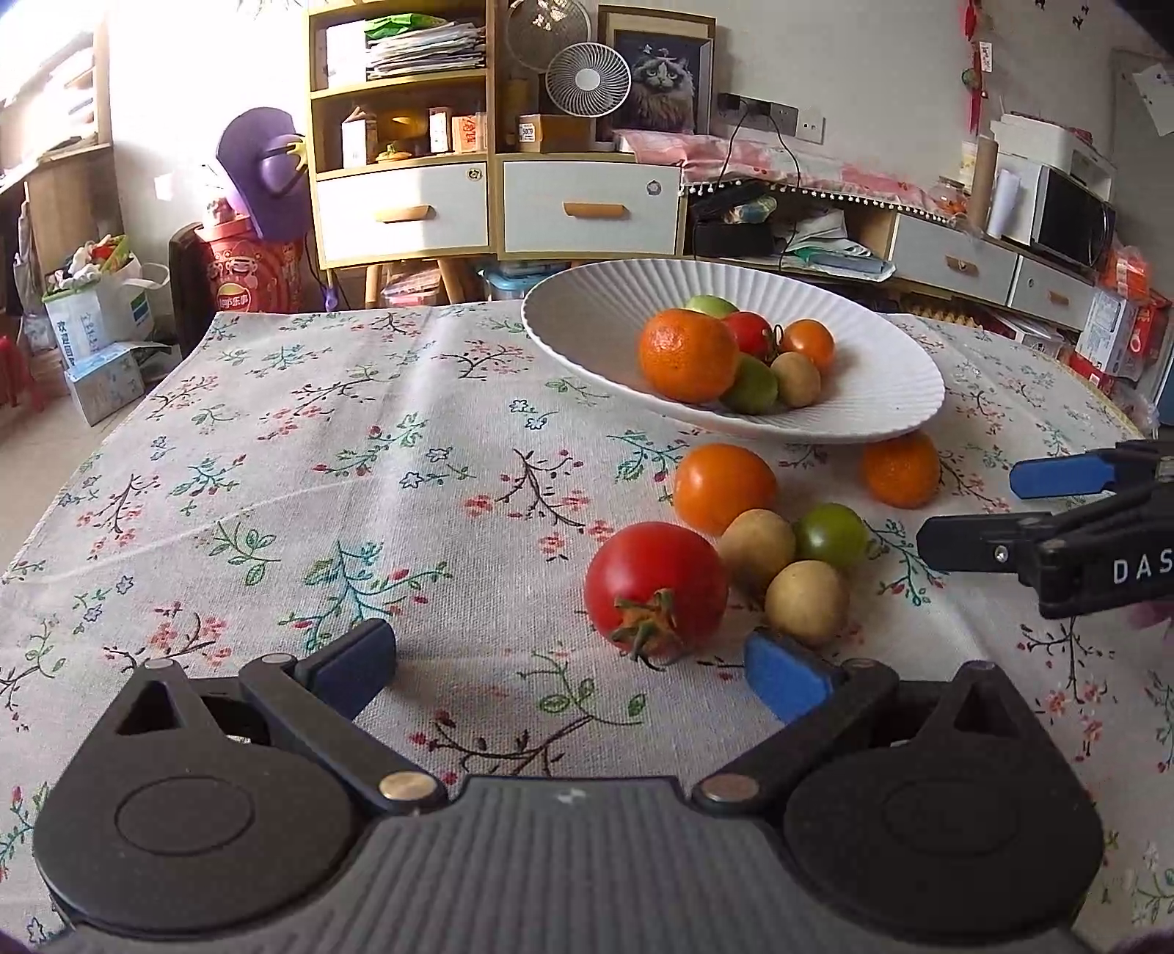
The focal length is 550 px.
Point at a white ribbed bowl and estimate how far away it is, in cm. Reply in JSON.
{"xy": [585, 316], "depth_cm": 27.1}
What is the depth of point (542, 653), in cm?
15.1
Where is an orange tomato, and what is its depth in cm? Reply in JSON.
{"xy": [723, 481], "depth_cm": 17.7}
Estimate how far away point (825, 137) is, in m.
1.10
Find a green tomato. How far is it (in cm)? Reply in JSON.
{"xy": [829, 534], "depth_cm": 16.2}
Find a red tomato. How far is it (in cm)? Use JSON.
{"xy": [654, 588], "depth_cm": 13.2}
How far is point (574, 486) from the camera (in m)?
0.21
